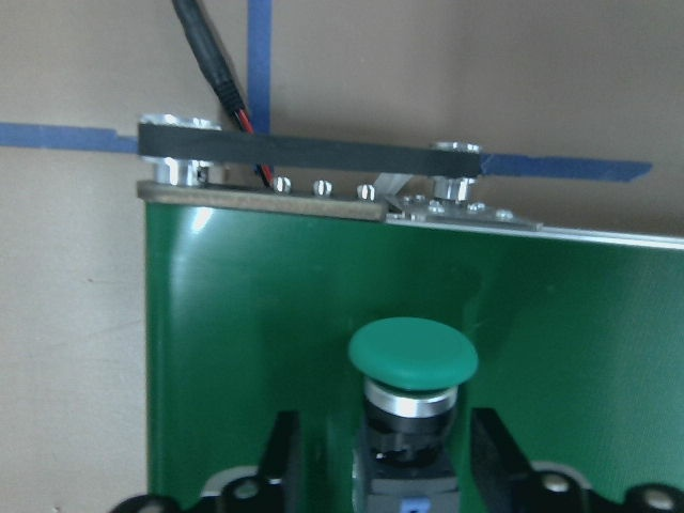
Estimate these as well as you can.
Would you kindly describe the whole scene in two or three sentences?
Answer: A smooth green surface, which looks like a small conveyor belt, lies on a tan surface marked with blue tape. A black belt runs around two metal pulleys along its far edge, and a dark cable with red wire leads up from there. In the foreground, a dark object with a silver ring and a rounded green top sits between two black gripper fingers.
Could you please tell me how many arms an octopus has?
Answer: An octopus has eight arms.
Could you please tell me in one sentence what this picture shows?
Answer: It shows a dark object with a rounded green top between gripper fingers, over a green conveyor-like surface with a black belt along its edge.
distance camera point column 399, row 312
Use cm. Tell me briefly.
Answer: The depth of point column 399, row 312 is 17.6 centimetres.
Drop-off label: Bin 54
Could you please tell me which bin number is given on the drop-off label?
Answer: The drop-off label gives bin number 54.
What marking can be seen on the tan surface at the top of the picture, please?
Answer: Strips of blue tape
